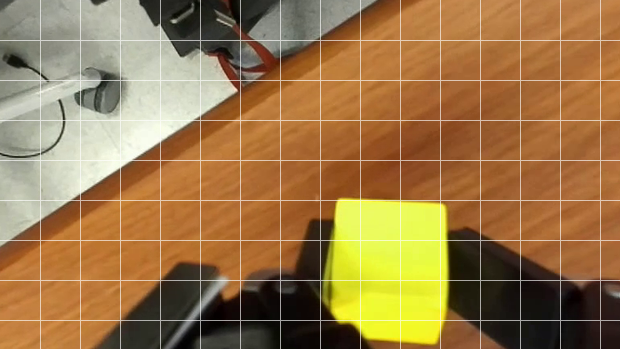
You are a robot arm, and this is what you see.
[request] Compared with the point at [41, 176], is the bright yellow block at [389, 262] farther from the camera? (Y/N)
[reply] N.
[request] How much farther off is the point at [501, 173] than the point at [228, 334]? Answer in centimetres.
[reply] 7.3
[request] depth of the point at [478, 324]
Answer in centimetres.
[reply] 13.9
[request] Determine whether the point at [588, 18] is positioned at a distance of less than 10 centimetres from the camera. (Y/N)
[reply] N.
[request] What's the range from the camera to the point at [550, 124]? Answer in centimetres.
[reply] 17.6
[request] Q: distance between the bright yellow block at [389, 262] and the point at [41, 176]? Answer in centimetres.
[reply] 96.4
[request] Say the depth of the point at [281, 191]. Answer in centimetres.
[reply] 18.9
